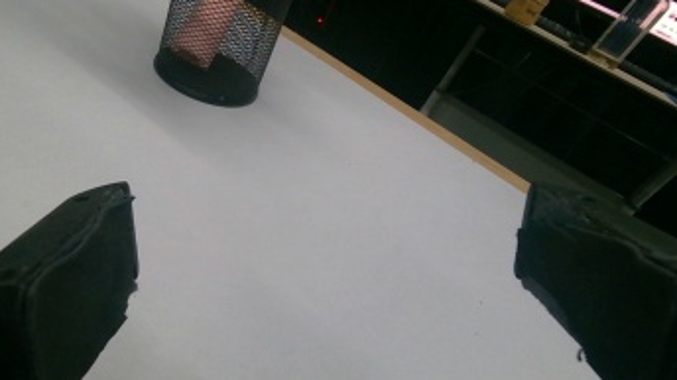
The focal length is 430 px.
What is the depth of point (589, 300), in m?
0.069
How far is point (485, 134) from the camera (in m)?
1.652
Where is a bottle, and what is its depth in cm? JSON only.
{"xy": [630, 26], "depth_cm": 106.6}
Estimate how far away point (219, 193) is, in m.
0.238
